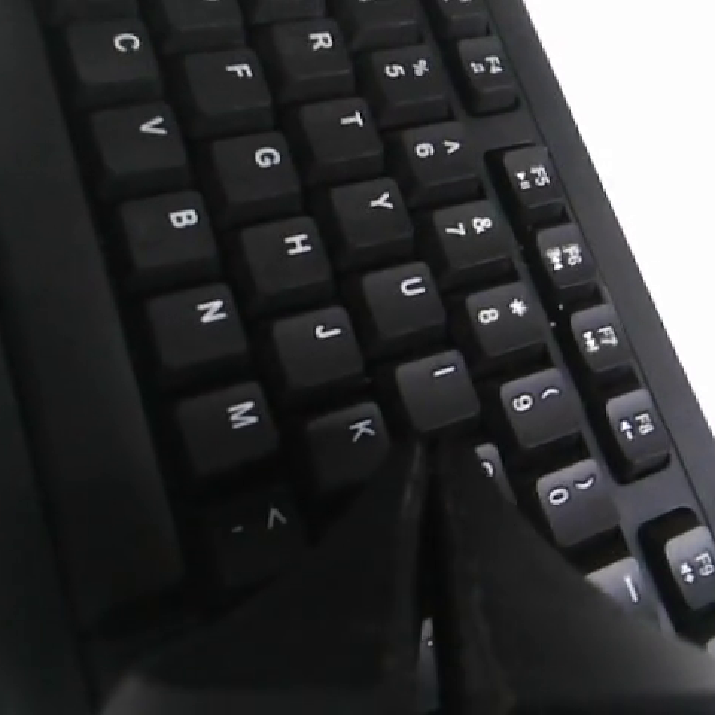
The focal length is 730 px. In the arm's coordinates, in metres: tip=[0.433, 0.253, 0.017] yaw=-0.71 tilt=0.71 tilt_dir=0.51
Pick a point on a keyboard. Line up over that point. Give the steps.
Keyboard: at (321, 224)
Going straight down, the gripper lands at: (407, 534)
Offset right in the image ≈ -0.018 m
Offset up in the image ≈ 0.060 m
Image right, in the arm's axes = (cos(yaw), sin(yaw)) = (cos(-0.71), sin(-0.71)) = (0.758, -0.652)
Image up, in the arm's axes = (-sin(yaw), cos(yaw)) = (0.652, 0.758)
Move = offset right × image right + offset up × image up = -0.018 × (0.758, -0.652) + 0.060 × (0.652, 0.758) = (0.025, 0.057) m
Goal = tip + move = (0.433, 0.253) + (0.025, 0.057) = (0.458, 0.310) m
Distance to move = √(0.025² + 0.057²) = 0.062 m
Already lined up (within 0.02 m)? 0.062 ≥ 0.02, so no
